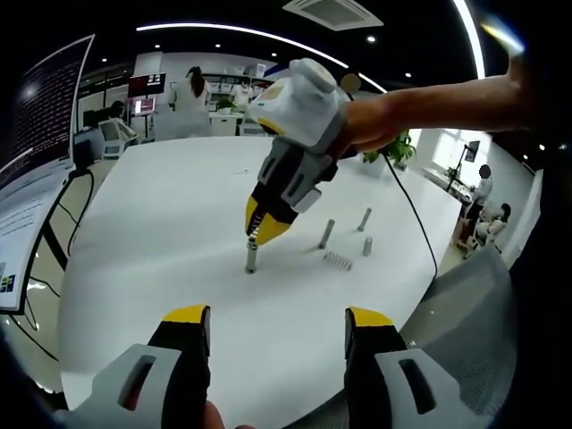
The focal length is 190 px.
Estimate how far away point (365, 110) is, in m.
0.159
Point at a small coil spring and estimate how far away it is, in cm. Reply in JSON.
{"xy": [331, 256], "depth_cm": 32.6}
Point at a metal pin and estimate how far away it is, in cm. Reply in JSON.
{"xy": [331, 222], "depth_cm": 31.5}
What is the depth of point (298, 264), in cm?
30.0
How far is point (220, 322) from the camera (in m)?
0.197
